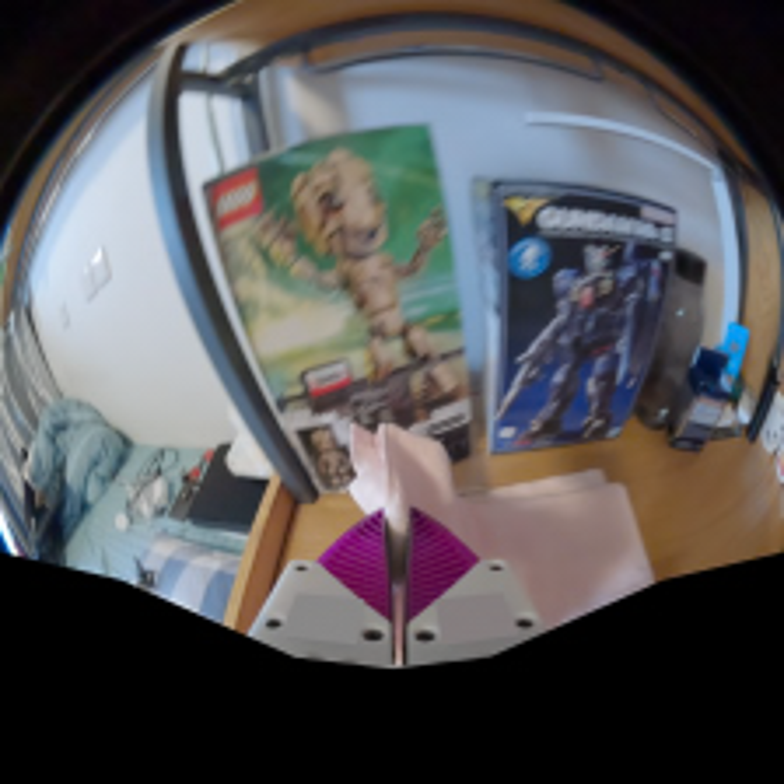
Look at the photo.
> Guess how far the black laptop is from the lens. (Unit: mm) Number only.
520
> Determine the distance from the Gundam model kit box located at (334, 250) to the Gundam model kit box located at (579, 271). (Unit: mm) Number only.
199
